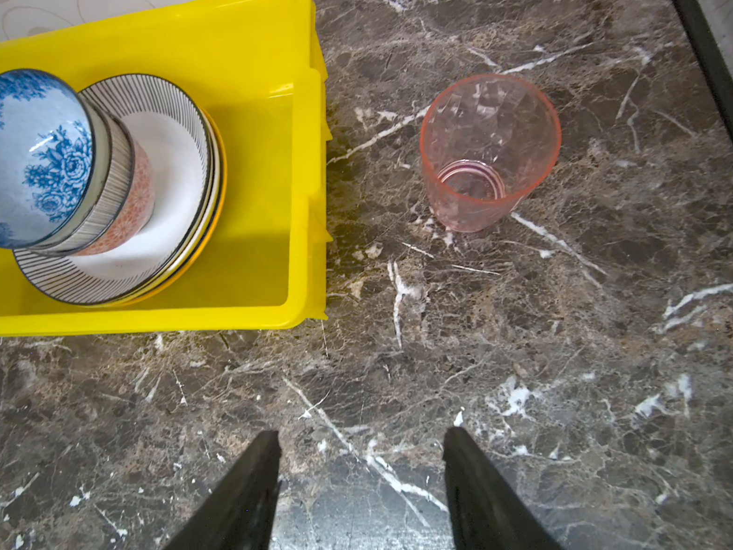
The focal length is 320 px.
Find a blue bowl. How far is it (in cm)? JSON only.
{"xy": [20, 155], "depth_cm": 25.2}
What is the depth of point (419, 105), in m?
0.311
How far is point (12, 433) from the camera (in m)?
0.311
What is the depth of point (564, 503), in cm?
22.7
